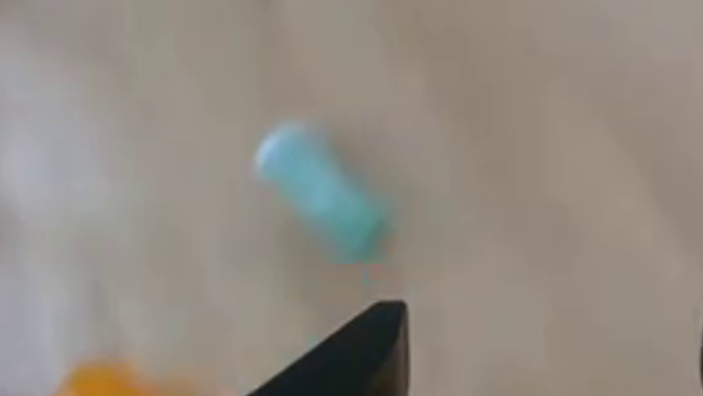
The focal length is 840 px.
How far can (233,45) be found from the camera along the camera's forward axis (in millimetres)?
431

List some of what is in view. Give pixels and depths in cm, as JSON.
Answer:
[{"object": "teal bottle", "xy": [321, 192], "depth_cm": 35.3}]

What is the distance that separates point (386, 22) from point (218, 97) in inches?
3.78

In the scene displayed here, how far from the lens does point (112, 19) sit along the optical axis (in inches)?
19.35

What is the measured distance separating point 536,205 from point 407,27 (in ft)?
0.358

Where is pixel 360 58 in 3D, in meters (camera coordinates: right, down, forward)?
(0.005, -0.063, 0.383)

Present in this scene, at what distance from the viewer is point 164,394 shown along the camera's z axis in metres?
0.368

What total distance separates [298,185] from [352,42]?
75 millimetres

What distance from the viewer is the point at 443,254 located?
32.8 cm

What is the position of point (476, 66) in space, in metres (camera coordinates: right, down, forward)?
(0.053, -0.055, 0.347)

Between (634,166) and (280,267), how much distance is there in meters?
0.158

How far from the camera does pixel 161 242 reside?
417 millimetres

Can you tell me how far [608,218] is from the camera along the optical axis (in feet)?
0.966

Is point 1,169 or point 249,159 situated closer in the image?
point 249,159

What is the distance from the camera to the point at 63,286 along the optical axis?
445 mm

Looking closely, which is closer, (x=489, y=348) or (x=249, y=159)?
(x=489, y=348)

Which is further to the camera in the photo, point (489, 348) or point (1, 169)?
point (1, 169)

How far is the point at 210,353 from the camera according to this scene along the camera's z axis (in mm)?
378
